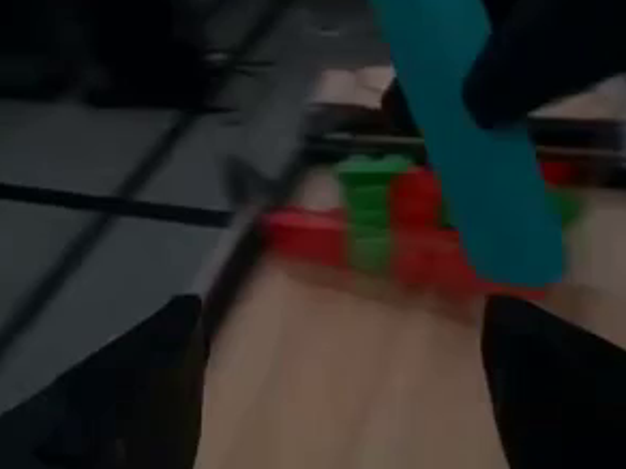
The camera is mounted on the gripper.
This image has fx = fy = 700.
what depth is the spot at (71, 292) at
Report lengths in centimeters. 185.1 centimeters or so.
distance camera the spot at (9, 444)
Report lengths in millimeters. Close to 62 millimeters.
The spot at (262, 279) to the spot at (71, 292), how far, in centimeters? Approximately 142.0 centimeters.
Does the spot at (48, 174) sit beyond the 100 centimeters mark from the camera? yes
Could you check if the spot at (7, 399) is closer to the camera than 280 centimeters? yes
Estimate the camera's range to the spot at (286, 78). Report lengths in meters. I'd say 2.558 meters.
